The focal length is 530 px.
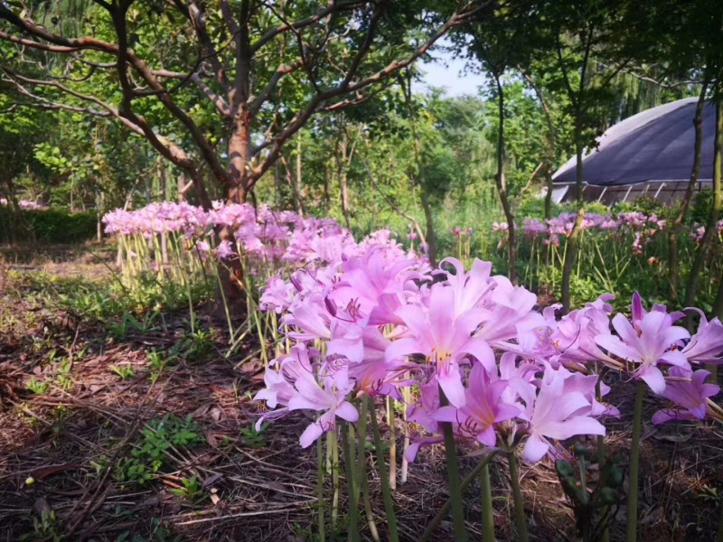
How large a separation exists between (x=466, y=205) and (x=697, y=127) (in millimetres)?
13740

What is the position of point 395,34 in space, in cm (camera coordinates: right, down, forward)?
(33, -233, 522)

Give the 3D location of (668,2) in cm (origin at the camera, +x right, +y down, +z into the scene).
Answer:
(203, -177, 350)

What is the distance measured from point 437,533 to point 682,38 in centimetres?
315

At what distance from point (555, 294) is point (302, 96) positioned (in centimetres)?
480

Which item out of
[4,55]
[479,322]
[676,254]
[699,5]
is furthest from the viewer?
[4,55]

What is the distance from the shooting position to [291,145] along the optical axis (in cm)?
888

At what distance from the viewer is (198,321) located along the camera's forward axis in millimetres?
3910

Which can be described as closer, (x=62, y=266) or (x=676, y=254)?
(x=676, y=254)

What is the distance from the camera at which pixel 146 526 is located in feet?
6.13

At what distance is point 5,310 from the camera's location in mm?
4328

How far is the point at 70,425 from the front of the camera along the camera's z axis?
2.57m

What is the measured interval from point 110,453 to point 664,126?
519 inches

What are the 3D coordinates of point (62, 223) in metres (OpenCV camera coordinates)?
(-9.45, -1.50, 16.78)

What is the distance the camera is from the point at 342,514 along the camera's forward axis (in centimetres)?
185

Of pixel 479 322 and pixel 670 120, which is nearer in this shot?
pixel 479 322

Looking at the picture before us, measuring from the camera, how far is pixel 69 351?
3.25 meters

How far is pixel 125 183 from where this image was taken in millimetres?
13102

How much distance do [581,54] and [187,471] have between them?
17.9 ft

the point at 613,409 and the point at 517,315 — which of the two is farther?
the point at 613,409

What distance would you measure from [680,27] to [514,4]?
1243mm

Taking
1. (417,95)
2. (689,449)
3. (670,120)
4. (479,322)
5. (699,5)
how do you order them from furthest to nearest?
(670,120)
(417,95)
(699,5)
(689,449)
(479,322)

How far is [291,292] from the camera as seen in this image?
1337 millimetres
